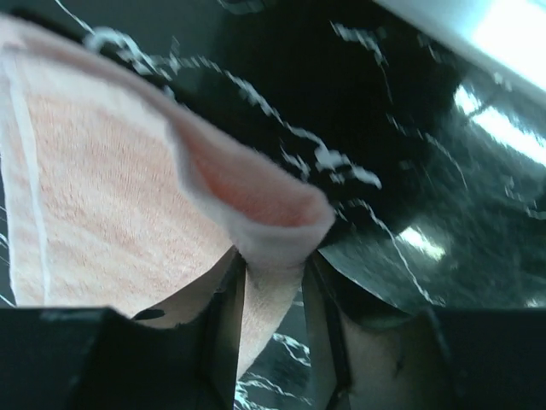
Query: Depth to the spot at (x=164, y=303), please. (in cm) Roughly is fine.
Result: Estimated at 8 centimetres.
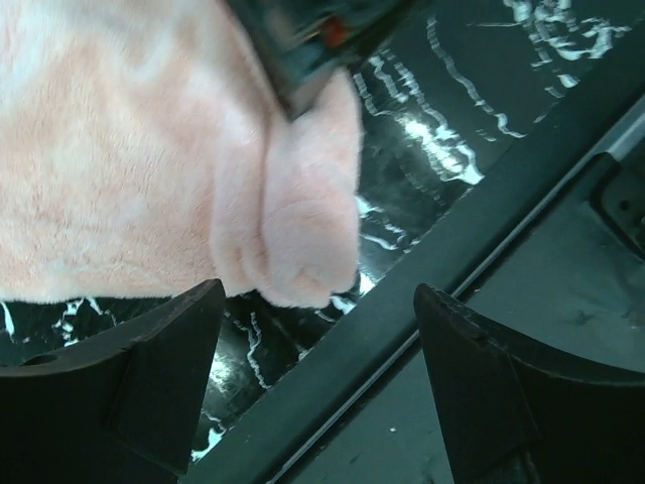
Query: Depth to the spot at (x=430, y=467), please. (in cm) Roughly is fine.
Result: Estimated at 22 centimetres.
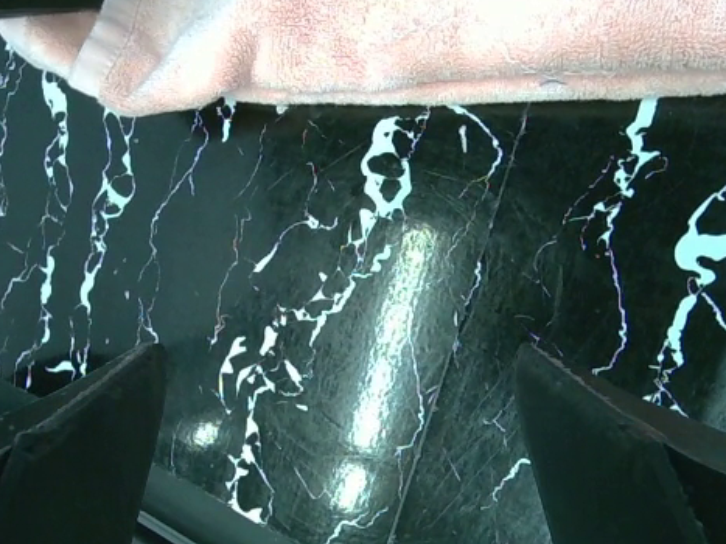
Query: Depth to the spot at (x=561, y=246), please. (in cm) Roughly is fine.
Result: Estimated at 24 centimetres.
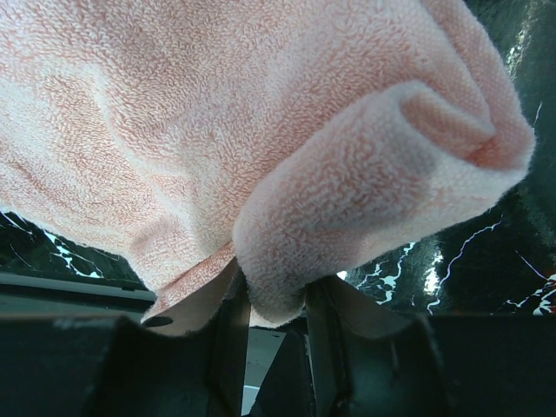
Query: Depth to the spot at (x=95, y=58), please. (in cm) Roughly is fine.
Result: Estimated at 11 centimetres.
